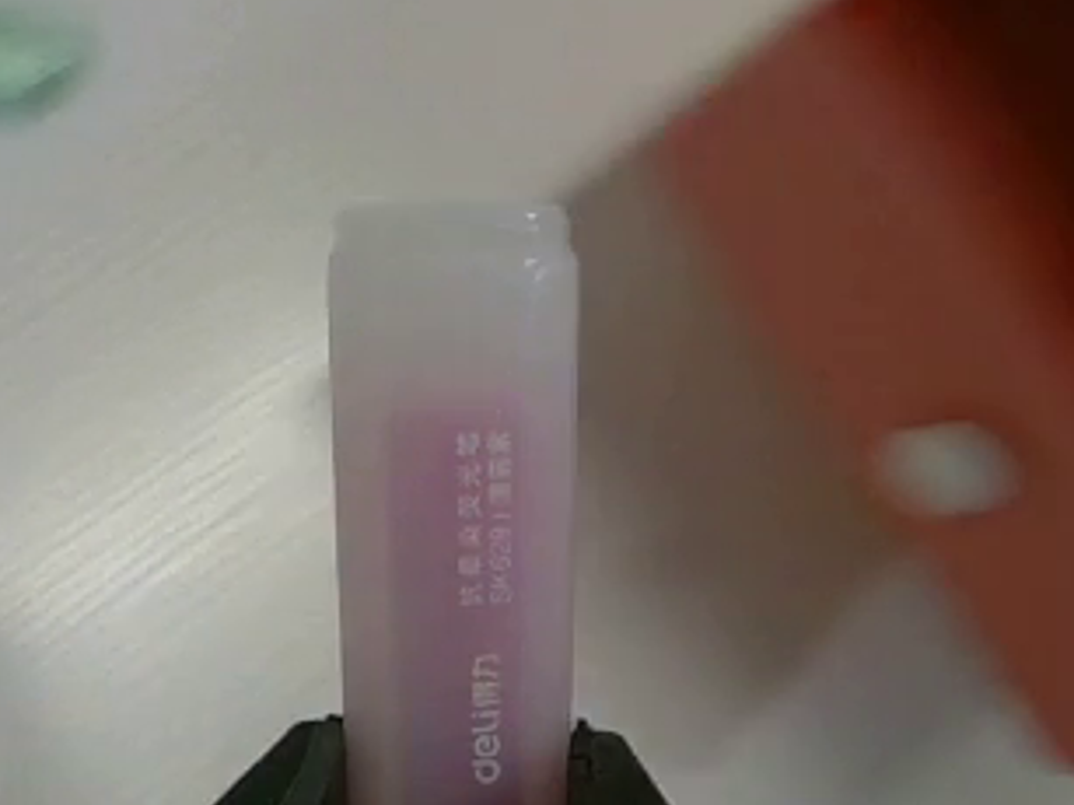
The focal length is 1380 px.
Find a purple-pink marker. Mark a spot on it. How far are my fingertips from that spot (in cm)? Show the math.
Where the fingertips would meet: at (447, 760), depth ≈ 14.9 cm
Purple-pink marker: at (446, 292), depth ≈ 12.4 cm
Ahead = object depth − fingertip depth = 12.4 − 14.9 = -2.5 cm
Right of the fingertips ≈ 0.1 cm
Down from the fingertips ≈ -4.5 cm
Straight-line distance = √(ahead² + right² + down²) = √((-2.5)² + 0.1² + (-4.5)²) = 5.1 cm
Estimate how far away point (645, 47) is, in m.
0.40
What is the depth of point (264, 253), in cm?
34.0
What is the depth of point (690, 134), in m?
0.28
